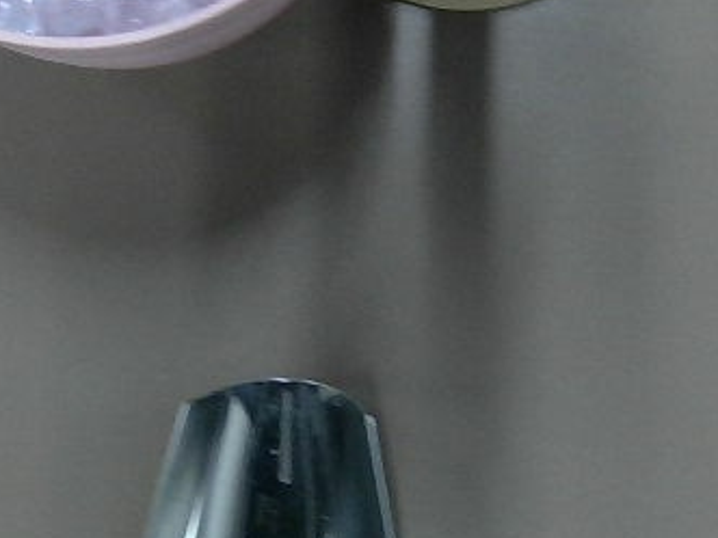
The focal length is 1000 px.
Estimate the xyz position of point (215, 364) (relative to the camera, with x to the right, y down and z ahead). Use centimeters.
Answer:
(-5.6, 3.7, 38.2)

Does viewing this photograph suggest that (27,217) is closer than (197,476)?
No

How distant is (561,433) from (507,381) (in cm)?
2.7

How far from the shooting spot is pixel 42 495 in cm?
37.8

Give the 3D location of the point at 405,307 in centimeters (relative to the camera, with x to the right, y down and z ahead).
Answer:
(1.8, 1.5, 38.2)

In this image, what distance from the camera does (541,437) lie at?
37.2cm

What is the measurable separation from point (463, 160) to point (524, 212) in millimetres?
31

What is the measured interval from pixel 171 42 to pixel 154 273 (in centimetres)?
10.8

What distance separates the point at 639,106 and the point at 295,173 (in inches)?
5.26

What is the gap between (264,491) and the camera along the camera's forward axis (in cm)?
35.1

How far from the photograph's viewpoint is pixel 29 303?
0.39 meters

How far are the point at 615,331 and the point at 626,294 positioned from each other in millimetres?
14

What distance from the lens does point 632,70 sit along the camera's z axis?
0.39 meters

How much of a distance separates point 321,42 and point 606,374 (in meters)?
0.17

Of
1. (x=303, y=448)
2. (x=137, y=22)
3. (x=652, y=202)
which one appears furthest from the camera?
(x=652, y=202)

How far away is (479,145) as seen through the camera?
0.39 m

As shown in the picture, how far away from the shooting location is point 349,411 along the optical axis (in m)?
0.37

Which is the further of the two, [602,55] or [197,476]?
[602,55]

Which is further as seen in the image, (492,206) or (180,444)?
(492,206)

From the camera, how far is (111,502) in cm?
37.6

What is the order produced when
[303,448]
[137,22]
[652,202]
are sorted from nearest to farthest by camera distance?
1. [137,22]
2. [303,448]
3. [652,202]

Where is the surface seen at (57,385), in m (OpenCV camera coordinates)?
(-0.118, 0.046, 0.384)

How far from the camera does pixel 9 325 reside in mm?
389
